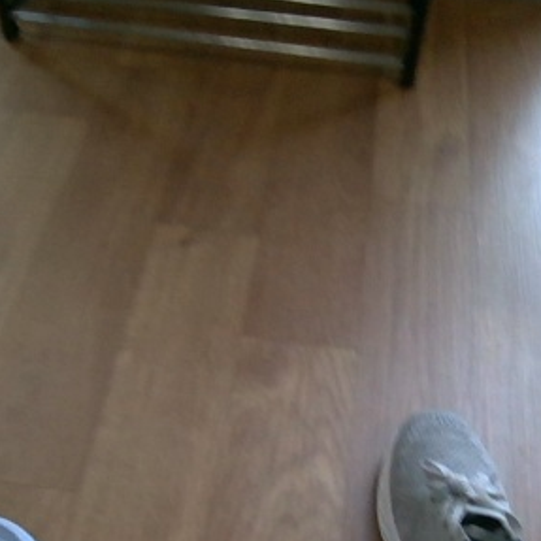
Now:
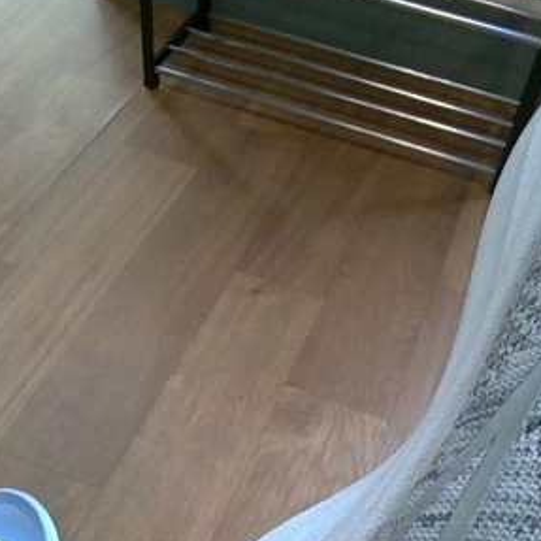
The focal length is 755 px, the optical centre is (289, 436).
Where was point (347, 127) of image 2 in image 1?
[236, 45]
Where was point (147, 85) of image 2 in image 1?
[7, 37]
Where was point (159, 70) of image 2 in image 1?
[15, 17]
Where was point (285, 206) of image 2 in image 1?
[191, 143]
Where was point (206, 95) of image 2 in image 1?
[74, 36]
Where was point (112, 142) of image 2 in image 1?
out of view
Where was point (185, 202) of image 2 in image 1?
[83, 160]
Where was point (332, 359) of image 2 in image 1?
[283, 297]
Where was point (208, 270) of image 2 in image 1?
[127, 230]
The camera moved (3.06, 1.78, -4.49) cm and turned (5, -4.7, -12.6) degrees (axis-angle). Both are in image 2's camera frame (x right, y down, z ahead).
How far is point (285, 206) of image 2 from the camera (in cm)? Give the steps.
In image 1: (191, 143)
Lens distortion: small
With the camera's turn undone = (191, 143) rotated by (-5, 4.7, 12.6) degrees = (312, 210)
Disparity in x = 312 - 285 = 27 px
Pixels from centre = 312 - 289 = 23 px
Depth = (focal length * move right - pixels from centre * move ahead) / disparity = (755 * 3.06 - 23 * (-4.49)) / 27 = (2310.3 - (-103.27)) / 27 = 2413.57 / 27 = 89.4 cm
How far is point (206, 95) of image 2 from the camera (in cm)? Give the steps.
In image 1: (74, 36)
Lens distortion: small
With the camera's turn undone = (74, 36) rotated by (-5, 4.7, 12.6) degrees = (226, 94)
Disparity in x = 226 - 206 = 20 px
Pixels from centre = 226 - 289 = -63 px
Depth = (focal length * move right - pixels from centre * move ahead) / disparity = (755 * 3.06 - (-63) * (-4.49)) / 20 = (2310.3 - 282.87) / 20 = 2027.43 / 20 = 101.4 cm
